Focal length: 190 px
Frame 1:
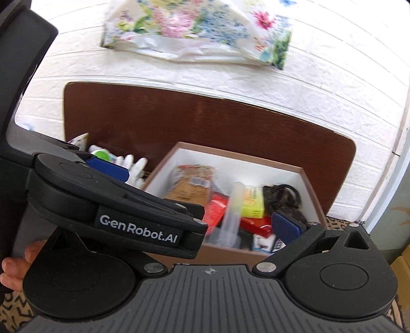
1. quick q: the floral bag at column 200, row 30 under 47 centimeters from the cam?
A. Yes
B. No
A
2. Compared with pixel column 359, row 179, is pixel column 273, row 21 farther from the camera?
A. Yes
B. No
B
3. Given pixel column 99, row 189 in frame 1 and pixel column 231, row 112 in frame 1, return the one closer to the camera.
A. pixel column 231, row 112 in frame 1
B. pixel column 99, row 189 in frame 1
B
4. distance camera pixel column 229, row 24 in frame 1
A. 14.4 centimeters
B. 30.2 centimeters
B
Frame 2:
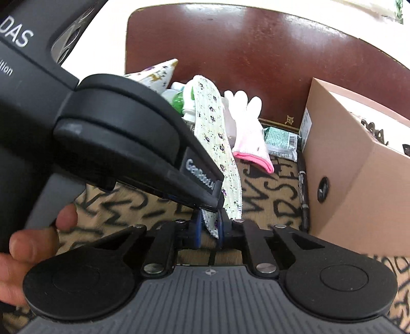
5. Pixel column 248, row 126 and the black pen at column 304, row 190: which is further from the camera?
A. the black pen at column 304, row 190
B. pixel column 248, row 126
B
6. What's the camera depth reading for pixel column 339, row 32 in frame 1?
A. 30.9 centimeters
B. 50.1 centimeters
A
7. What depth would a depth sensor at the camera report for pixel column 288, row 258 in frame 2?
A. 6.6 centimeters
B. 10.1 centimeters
A
